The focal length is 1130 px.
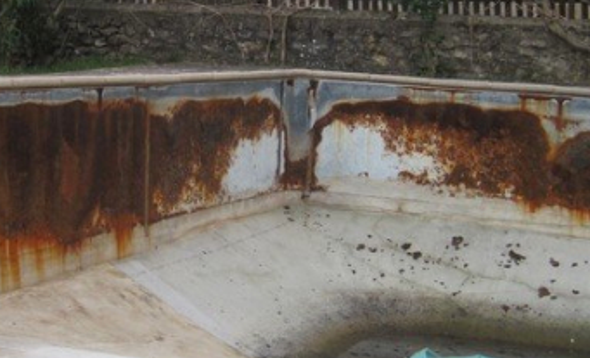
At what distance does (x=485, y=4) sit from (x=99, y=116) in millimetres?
6813

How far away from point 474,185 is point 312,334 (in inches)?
90.6

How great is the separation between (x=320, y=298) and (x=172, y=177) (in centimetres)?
148

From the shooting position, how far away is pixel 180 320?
7145 mm

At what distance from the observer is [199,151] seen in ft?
27.5

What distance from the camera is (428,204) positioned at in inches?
378

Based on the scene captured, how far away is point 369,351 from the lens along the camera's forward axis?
25.7 feet

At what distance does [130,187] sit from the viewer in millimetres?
7494

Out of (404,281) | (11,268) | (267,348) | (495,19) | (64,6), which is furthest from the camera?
(64,6)

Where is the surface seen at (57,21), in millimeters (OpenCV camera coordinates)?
(-3057, -2033, 14492)

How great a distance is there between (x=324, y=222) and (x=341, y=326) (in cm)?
151

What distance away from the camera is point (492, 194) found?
944 cm

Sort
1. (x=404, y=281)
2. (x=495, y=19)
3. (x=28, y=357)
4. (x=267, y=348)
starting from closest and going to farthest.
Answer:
1. (x=28, y=357)
2. (x=267, y=348)
3. (x=404, y=281)
4. (x=495, y=19)

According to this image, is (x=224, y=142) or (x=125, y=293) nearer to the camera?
(x=125, y=293)

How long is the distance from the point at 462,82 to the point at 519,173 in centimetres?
89

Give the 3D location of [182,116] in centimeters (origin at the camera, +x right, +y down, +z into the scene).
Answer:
(-80, -45, 807)

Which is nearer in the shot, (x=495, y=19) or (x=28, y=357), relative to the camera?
(x=28, y=357)

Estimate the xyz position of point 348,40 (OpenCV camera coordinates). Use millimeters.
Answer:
(606, -1574, 12989)

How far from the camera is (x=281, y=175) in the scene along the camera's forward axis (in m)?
9.68

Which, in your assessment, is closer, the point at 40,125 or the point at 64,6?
the point at 40,125

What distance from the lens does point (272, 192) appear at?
955 cm

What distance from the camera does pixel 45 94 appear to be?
6.53m

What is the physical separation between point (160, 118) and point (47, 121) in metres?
1.33
